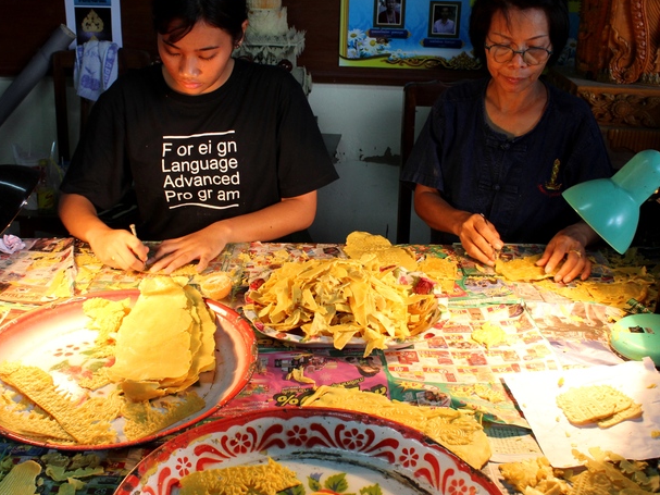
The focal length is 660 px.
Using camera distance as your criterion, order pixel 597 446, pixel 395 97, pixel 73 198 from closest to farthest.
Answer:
pixel 597 446 < pixel 73 198 < pixel 395 97

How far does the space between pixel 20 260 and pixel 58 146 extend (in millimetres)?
1802

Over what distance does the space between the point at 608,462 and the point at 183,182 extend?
1.59 m

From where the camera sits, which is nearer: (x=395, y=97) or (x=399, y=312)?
(x=399, y=312)

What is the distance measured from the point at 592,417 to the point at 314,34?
2.57 m

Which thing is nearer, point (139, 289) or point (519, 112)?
point (139, 289)

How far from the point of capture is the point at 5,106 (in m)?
3.35

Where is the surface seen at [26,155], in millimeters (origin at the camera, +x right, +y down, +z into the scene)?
(-1611, -491, 3460)

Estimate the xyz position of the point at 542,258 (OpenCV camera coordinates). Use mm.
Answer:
(606, 31, 1902)

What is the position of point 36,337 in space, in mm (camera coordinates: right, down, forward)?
(-659, 202, 1466)

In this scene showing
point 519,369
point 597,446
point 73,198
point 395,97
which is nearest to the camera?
point 597,446

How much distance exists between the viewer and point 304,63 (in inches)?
133

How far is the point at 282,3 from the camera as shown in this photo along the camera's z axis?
10.6 ft

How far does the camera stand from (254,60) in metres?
3.00

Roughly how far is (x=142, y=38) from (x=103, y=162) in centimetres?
139

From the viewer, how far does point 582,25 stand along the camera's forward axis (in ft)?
9.93

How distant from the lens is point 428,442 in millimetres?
1073

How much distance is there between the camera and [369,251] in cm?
195

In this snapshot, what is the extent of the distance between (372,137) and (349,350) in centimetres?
225

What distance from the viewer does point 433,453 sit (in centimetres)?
106

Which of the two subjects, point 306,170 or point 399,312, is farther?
point 306,170

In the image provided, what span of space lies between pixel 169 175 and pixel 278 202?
0.39m

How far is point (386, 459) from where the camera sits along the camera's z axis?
1103mm
